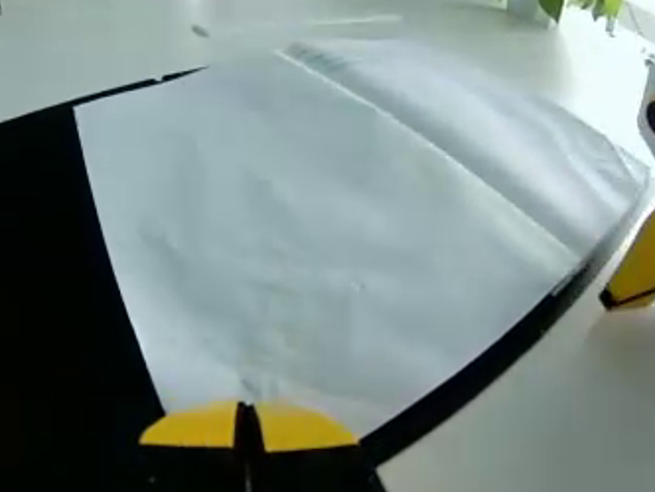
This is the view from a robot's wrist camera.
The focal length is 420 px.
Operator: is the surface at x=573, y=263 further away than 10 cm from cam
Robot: yep
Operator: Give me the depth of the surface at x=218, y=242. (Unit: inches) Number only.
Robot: 6.8
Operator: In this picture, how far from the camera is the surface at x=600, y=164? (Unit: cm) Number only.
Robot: 25.0
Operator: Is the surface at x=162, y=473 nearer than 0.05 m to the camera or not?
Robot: nope
